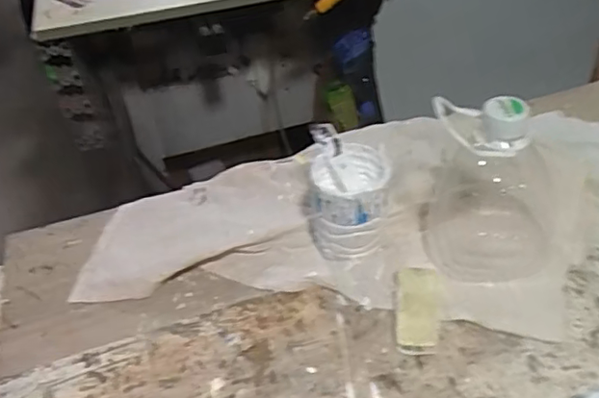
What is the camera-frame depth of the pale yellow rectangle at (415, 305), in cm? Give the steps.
Opposite edges: (418, 267), (417, 352)
Real span parallel to the image plane ≈ 6.6 cm
Span in the image = √((418 − 417)² + (352 − 267)²) = 85 px
Focal length ≈ 580 px
Distance = focal length × real span ÷ span in the image = 580 × 6.6 ÷ 85 = 45.0 cm
